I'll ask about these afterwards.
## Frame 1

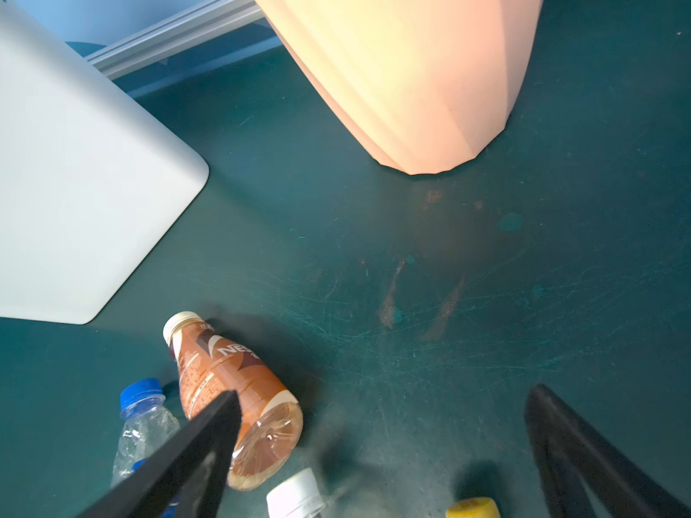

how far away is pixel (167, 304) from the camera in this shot 35.1 centimeters or so.
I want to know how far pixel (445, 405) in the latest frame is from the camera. I'd say 20.2 centimeters.
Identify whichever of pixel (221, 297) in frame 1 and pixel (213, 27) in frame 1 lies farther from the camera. My answer is pixel (213, 27) in frame 1.
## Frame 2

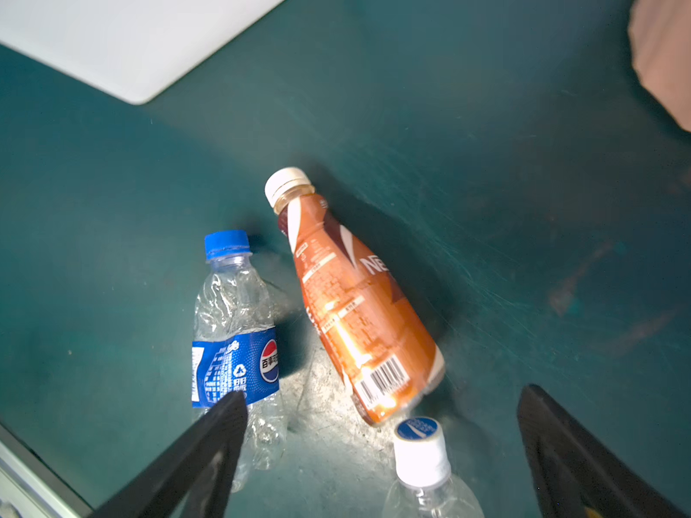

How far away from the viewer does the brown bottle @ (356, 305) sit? Around 16.3 centimeters.
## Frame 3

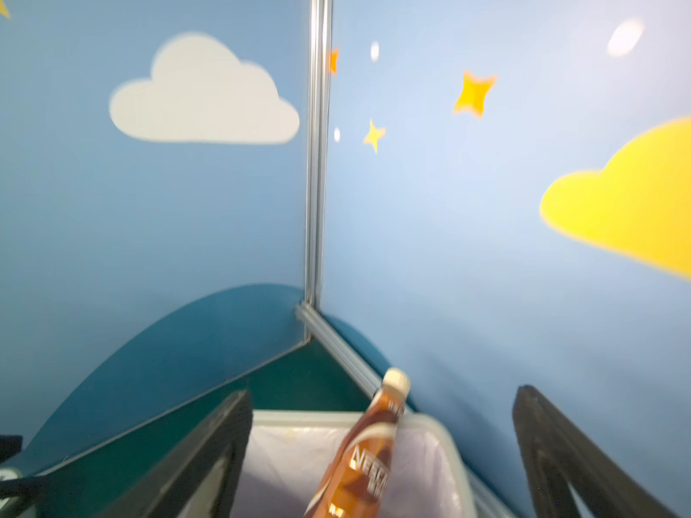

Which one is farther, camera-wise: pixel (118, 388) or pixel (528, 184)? Pixel (118, 388) is deeper.
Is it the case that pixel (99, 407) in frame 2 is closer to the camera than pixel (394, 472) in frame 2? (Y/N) N
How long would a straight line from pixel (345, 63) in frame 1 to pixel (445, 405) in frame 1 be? About 21.2 centimeters apart.
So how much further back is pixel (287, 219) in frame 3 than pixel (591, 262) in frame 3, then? Pixel (287, 219) in frame 3 is farther by 38.9 centimeters.
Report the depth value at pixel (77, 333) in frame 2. The depth is 30.2 centimeters.
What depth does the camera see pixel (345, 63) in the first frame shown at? 15.1 centimeters from the camera.
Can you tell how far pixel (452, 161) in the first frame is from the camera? I'd say 24.0 centimeters.
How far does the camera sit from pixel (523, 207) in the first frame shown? Maybe 21.9 centimeters.
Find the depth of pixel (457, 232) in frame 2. 20.1 centimeters from the camera.
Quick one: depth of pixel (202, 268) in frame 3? I'd estimate 60.9 centimeters.
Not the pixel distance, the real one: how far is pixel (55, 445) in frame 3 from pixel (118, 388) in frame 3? Somewhere around 10.5 centimeters.
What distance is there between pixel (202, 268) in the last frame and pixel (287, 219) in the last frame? My estimate is 19.4 centimeters.
